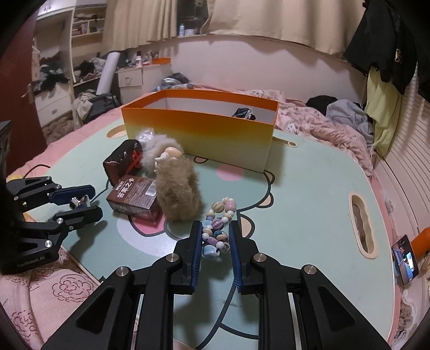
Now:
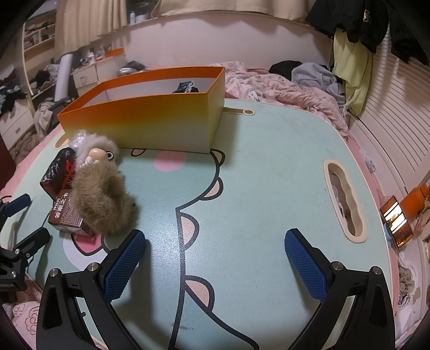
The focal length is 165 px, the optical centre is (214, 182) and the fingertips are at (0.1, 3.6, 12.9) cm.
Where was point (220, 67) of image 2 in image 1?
[275, 101]
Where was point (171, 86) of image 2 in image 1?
[230, 109]
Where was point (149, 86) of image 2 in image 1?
[208, 104]
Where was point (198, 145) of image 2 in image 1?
[255, 165]
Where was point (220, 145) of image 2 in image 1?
[270, 168]
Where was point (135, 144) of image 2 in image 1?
[199, 153]
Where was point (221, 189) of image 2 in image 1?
[272, 201]
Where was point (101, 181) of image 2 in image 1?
[188, 174]
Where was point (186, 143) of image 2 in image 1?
[246, 161]
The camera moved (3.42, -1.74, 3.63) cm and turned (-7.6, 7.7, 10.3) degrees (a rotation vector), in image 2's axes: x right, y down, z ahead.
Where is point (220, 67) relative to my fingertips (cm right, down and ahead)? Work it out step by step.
Same point in image 1: (275, 101)
Lens distortion: too large to triangulate
Estimated depth ≈ 19.9 cm
Right of the camera ≈ 0.8 cm
Down from the camera ≈ -16.7 cm
Offset = (right, down, depth) - fingertips = (0.8, -16.7, 19.9) - (0.1, 3.6, 12.9) = (0.7, -20.3, 7.0) cm
Between the fingers? no
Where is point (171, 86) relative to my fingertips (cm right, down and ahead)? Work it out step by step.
Same point in image 1: (230, 109)
Lens distortion: too large to triangulate
Estimated depth ≈ 23.0 cm
Right of the camera ≈ -7.0 cm
Down from the camera ≈ -15.6 cm
Offset = (right, down, depth) - fingertips = (-7.0, -15.6, 23.0) - (0.1, 3.6, 12.9) = (-7.1, -19.2, 10.1) cm
Between the fingers? no
